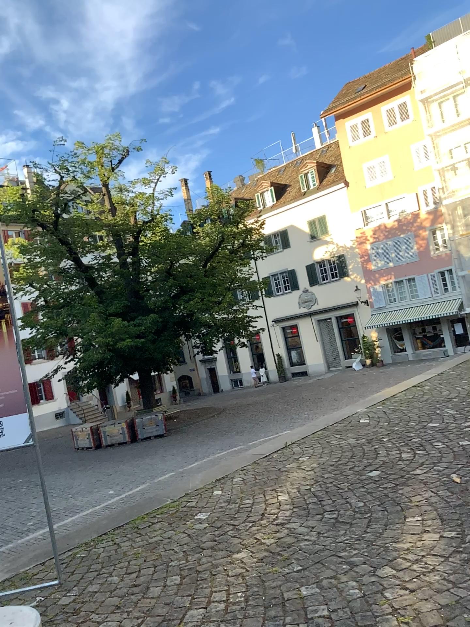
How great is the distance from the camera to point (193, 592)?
2.69 m

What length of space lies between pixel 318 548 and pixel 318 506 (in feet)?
2.08

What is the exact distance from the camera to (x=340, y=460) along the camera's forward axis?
447 centimetres

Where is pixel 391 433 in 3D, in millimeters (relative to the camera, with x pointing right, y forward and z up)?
(1485, 4930, -1192)

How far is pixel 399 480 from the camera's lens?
12.4 ft

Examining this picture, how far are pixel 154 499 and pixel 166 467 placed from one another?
689 millimetres

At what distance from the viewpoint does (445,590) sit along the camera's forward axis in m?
2.35

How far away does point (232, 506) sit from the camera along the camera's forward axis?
388 centimetres

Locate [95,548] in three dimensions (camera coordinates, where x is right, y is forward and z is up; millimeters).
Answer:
(-923, 3498, -1614)

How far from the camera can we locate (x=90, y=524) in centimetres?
368

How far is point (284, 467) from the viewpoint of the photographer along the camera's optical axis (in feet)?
15.0

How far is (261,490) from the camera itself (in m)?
4.13

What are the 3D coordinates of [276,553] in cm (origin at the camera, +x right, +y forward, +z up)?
(24, 297, -140)

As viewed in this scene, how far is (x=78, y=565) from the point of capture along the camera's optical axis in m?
3.31
